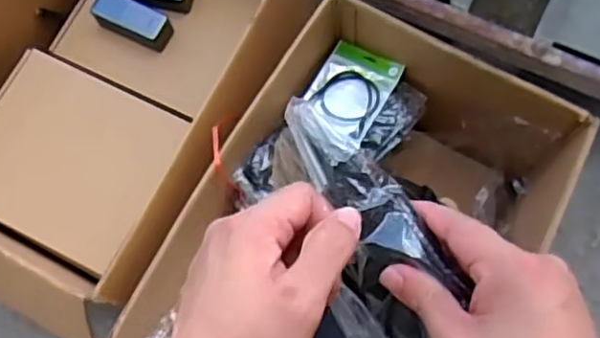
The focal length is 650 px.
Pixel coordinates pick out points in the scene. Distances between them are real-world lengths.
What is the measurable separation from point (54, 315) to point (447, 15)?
0.929 m

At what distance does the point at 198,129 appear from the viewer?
2.944 ft

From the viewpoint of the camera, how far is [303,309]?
283mm

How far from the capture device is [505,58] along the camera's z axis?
4.479 ft

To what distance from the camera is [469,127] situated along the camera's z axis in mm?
1080

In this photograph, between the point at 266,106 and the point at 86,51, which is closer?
the point at 266,106

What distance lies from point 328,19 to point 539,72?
1.920 feet

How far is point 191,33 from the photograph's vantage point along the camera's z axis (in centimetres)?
111.6

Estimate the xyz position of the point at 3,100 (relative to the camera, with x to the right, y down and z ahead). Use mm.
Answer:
(-461, -108, 1033)

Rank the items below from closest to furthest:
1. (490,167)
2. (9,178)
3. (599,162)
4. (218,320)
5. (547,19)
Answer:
1. (218,320)
2. (9,178)
3. (490,167)
4. (547,19)
5. (599,162)

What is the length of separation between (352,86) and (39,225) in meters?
0.524

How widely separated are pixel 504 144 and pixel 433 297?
2.485 ft

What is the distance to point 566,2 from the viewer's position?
1.174 meters

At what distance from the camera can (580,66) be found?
1.293 meters

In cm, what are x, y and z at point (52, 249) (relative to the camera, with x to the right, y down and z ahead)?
(-36.4, 11.8, 97.6)

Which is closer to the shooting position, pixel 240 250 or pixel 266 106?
pixel 240 250

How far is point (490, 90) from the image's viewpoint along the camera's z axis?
973 mm

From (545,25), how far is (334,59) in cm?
49.4

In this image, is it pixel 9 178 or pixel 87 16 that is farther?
pixel 87 16

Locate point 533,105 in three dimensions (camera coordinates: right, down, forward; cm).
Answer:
(34.4, -9.3, 94.1)

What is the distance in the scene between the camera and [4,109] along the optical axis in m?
1.032

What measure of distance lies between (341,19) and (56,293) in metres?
0.559

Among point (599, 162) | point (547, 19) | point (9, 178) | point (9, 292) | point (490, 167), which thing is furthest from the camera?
point (599, 162)
